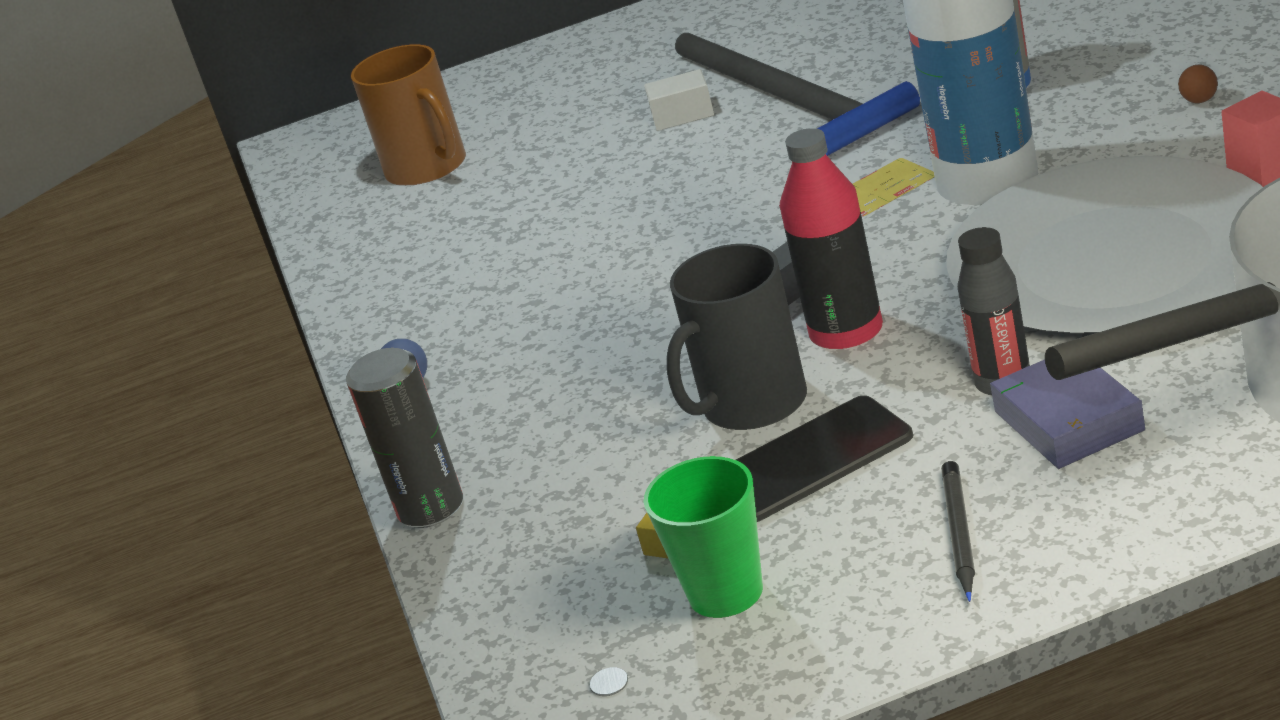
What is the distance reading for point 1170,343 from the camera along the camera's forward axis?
1.34 meters

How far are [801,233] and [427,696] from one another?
1377 mm

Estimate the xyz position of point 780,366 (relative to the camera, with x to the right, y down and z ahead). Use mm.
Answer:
(105, 5, 1554)

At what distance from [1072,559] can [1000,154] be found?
485 mm

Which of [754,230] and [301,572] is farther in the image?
[301,572]

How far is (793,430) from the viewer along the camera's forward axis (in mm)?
1545

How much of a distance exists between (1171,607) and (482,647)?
1.512 feet

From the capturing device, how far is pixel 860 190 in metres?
1.84

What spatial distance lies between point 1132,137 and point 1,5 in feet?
10.14

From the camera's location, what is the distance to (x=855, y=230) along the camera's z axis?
5.216 feet

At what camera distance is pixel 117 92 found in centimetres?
453.8

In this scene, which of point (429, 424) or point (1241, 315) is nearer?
point (1241, 315)

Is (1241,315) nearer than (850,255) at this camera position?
Yes

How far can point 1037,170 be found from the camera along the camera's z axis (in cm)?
178.7

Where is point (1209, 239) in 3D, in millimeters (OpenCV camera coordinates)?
(447, -95, 1635)

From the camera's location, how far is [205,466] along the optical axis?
3.39 m

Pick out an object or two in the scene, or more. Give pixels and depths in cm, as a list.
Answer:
- coin [608, 681]: 136.8 cm
- can [405, 437]: 151.7 cm

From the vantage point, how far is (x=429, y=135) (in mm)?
2032
